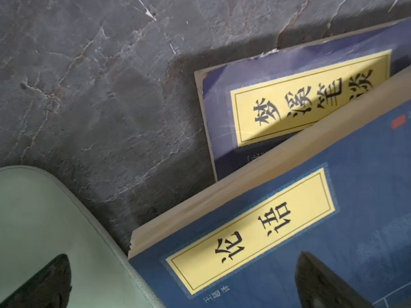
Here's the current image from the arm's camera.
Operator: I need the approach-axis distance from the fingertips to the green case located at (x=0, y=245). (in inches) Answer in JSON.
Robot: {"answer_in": 0.4}
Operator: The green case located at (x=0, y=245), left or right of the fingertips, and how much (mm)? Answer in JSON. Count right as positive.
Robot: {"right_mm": -81}
